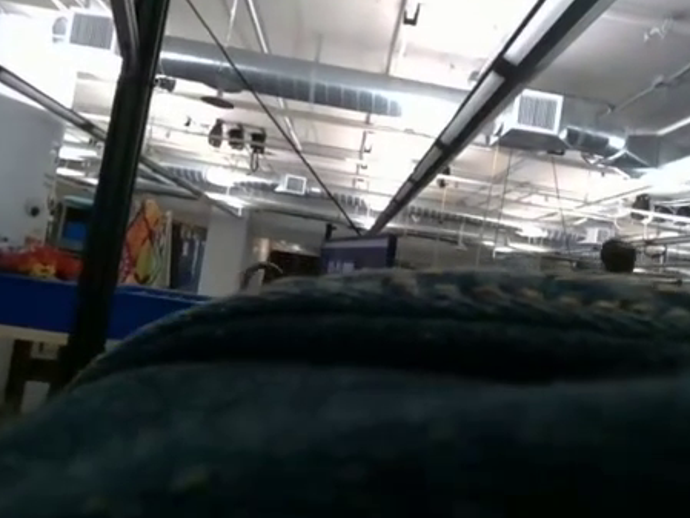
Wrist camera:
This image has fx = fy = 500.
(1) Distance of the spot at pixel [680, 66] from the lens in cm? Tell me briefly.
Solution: Maybe 249 cm.
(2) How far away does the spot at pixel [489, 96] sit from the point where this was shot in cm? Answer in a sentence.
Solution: Its depth is about 189 cm.
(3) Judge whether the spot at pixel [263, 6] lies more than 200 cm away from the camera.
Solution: Yes.
